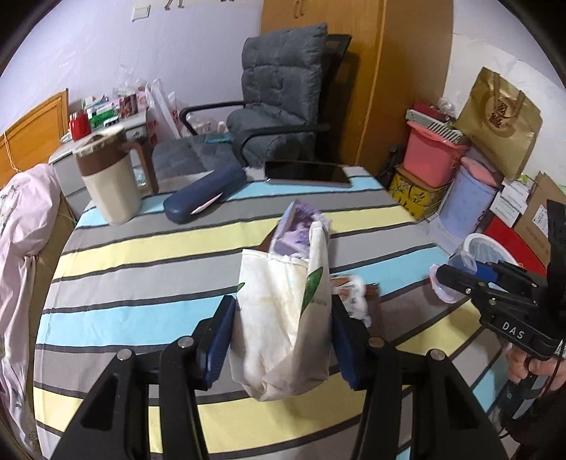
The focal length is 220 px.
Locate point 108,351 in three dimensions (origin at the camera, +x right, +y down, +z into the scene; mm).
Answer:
(-161, 101, 137)

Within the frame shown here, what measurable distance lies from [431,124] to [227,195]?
69.4 cm

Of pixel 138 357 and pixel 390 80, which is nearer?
pixel 138 357

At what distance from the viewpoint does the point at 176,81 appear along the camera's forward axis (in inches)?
28.68

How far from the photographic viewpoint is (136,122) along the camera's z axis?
0.496m

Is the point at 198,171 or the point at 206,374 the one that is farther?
the point at 198,171

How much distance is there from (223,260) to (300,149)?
417mm

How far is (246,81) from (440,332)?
816mm

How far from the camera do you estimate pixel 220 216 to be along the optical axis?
11.20 inches

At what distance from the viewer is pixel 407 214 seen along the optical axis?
1.063ft

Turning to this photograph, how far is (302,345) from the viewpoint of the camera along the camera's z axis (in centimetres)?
8.5

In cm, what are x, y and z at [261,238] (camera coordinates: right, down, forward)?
(-2.2, -0.6, 26.0)

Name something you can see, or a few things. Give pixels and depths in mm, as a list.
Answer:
- tablet [307,173]: 373 mm
- striped table [141,248]: 231 mm
- squashed white paper cup [283,312]: 99 mm
- blue case [205,194]: 283 mm
- grey chair [279,105]: 531 mm

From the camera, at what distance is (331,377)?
0.151 meters

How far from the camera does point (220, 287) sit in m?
0.207

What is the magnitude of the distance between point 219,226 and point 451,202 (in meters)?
0.842

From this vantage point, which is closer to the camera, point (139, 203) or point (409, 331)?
point (409, 331)

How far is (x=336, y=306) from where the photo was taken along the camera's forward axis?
3.88 inches
